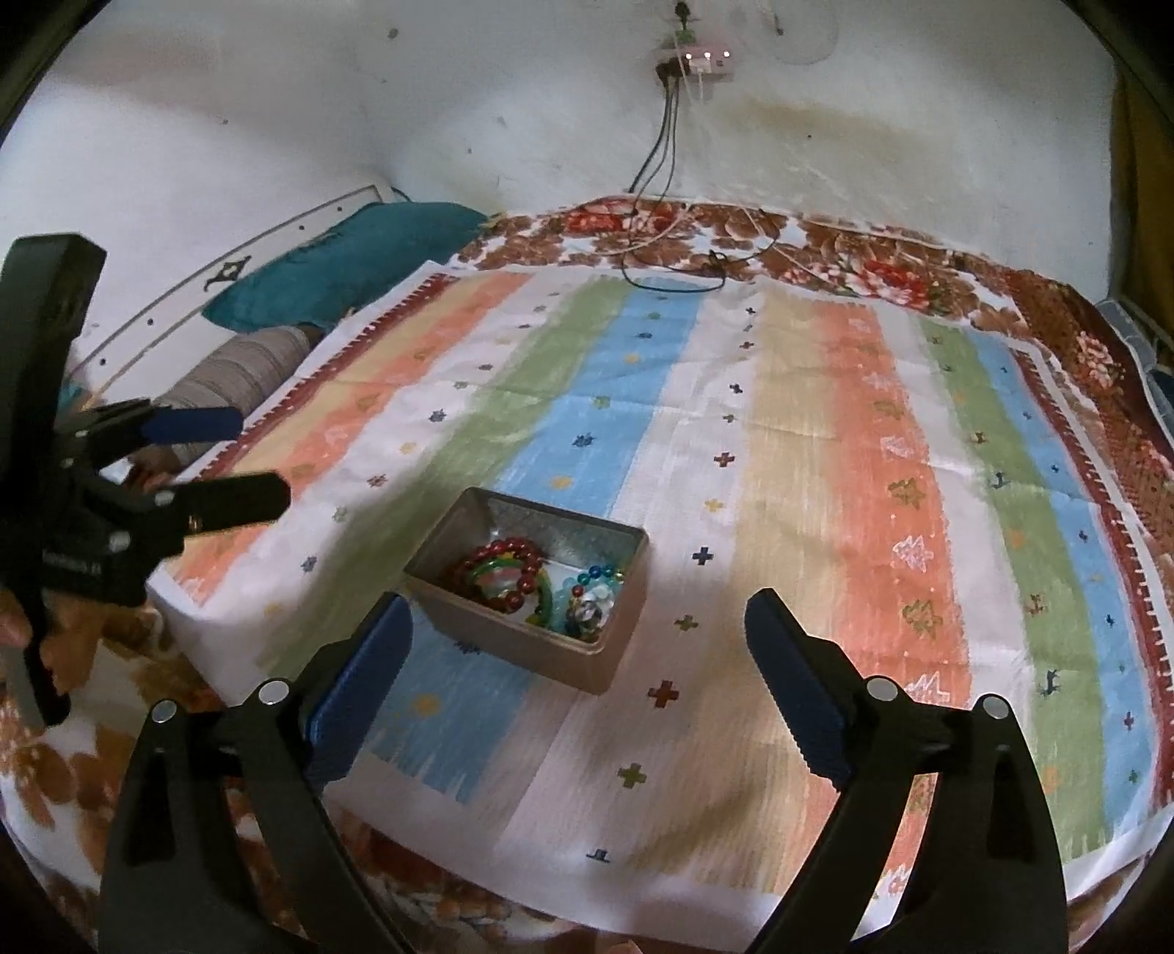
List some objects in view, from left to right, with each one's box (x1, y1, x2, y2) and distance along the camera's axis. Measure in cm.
teal pillow: [203, 203, 486, 333], 80.1 cm
brown plastic container: [405, 488, 649, 694], 34.6 cm
red bead bracelet: [452, 537, 545, 613], 33.9 cm
green bangle: [527, 569, 553, 628], 31.4 cm

